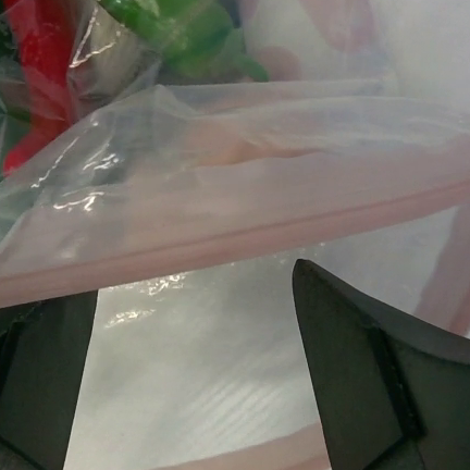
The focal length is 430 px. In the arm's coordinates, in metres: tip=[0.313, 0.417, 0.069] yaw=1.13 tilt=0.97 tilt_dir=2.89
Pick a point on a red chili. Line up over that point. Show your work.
Red chili: at (40, 3)
Going straight down, the gripper lands at: (226, 264)
Offset right in the picture ≈ -0.077 m
Offset up in the picture ≈ 0.119 m
Picture right, in the arm's axes = (cos(yaw), sin(yaw)) = (cos(1.13), sin(1.13)) = (0.427, 0.904)
Picture up, in the arm's axes = (-sin(yaw), cos(yaw)) = (-0.904, 0.427)
Move = offset right · picture right + offset up · picture up = -0.077 · (0.427, 0.904) + 0.119 · (-0.904, 0.427) = (-0.140, -0.019) m
New position = tip + move = (0.313, 0.417) + (-0.140, -0.019) = (0.173, 0.398) m
Distance to move = √((-0.140)² + (-0.019)²) = 0.141 m
Lined up before the move (within 0.02 m)? 0.141 ≥ 0.02, so no
